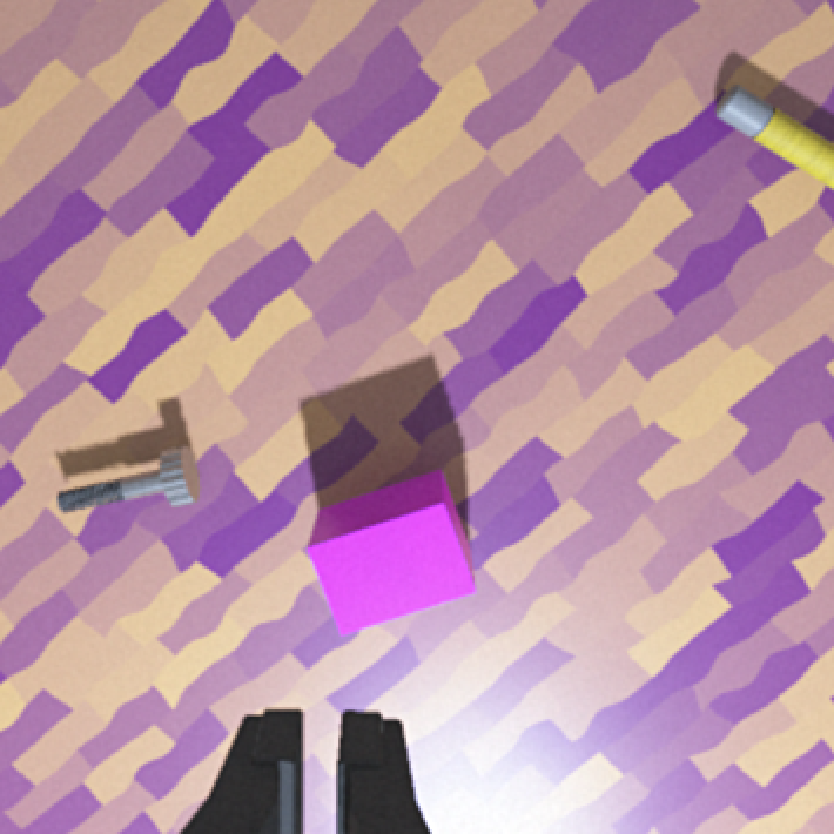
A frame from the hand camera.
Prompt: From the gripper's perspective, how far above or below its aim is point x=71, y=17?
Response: The gripper's vertical error to point x=71, y=17, expressed in its own frame, is 13.7 cm up.

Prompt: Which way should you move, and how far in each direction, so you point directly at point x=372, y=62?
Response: To face point x=372, y=62 head-on, the hand should translate 0.4 cm to the right and 12.3 cm up.

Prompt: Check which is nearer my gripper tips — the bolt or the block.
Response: The jaws are nearer to one of the bolt and the block, namely the block.

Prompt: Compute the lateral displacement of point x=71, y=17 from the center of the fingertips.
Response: To line the gripper up with point x=71, y=17, it needs to move 9.0 cm to the left.

